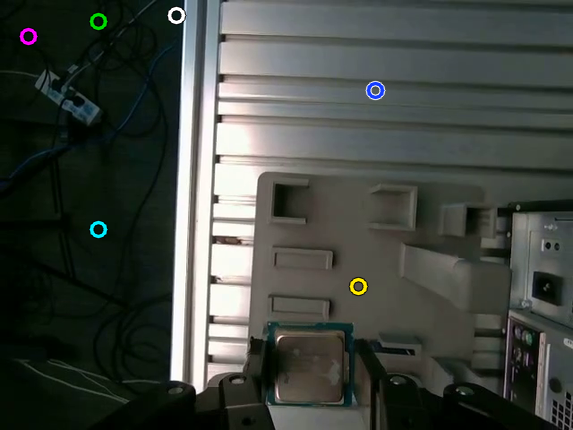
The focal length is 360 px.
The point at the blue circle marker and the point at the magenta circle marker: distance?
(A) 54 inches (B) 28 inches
A
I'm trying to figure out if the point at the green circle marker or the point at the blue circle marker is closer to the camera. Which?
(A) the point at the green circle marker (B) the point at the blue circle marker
B
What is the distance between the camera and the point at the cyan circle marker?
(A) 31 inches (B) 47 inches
B
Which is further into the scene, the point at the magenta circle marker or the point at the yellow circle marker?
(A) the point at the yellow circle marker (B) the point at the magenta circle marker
B
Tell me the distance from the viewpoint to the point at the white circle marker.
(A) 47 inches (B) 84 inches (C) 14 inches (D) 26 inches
A
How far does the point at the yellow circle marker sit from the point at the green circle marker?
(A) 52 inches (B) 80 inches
A
